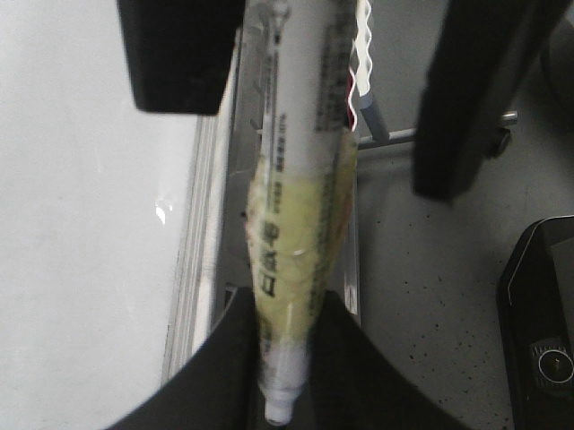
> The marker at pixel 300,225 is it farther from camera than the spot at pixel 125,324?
No.
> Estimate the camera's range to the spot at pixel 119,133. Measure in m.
0.21 m.
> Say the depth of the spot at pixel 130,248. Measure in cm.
20 cm.
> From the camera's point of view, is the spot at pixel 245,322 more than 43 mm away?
Yes.
